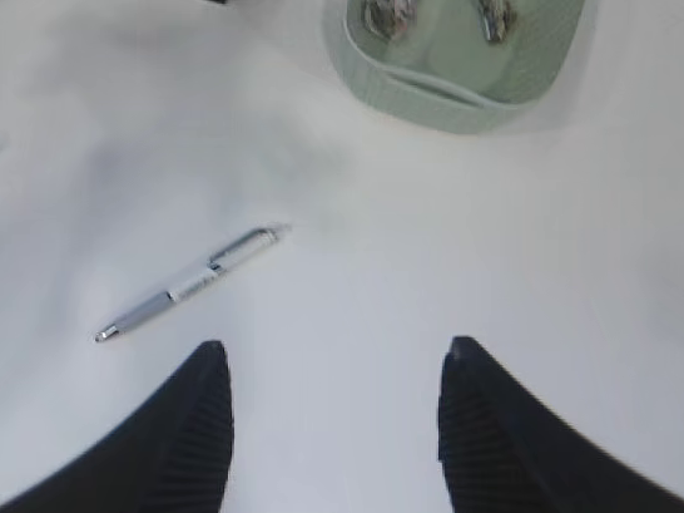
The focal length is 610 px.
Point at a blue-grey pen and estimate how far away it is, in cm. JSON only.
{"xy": [202, 275], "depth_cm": 42.6}
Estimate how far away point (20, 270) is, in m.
0.42
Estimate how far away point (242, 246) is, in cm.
43.5
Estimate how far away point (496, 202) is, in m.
0.47
